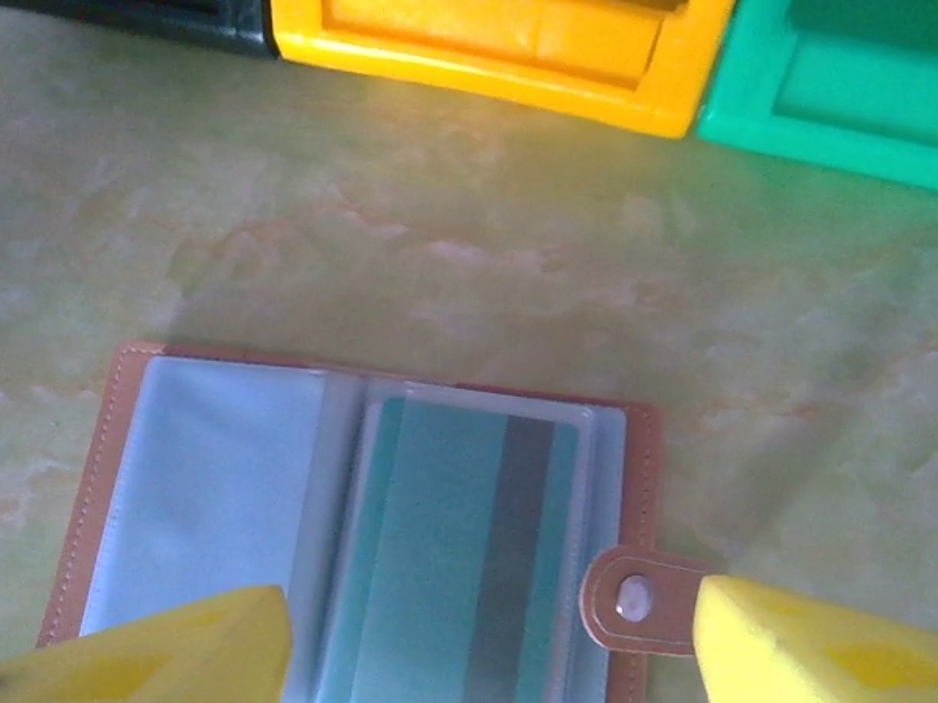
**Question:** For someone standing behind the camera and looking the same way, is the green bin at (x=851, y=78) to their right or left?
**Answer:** right

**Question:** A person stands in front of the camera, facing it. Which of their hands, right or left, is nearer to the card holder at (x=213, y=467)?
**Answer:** right

